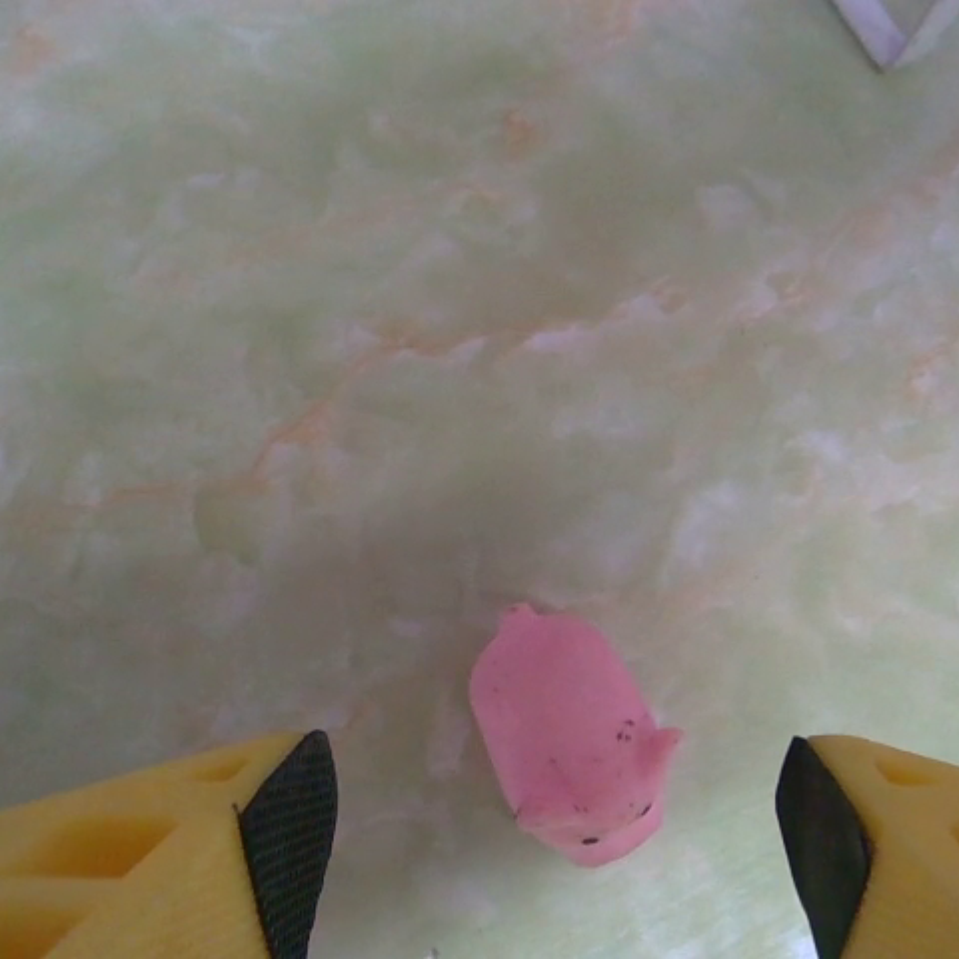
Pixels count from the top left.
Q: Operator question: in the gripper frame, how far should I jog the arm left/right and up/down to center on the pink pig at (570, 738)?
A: right by 0.2 centimetres and down by 3.4 centimetres
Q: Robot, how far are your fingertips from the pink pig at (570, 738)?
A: 4.5 centimetres
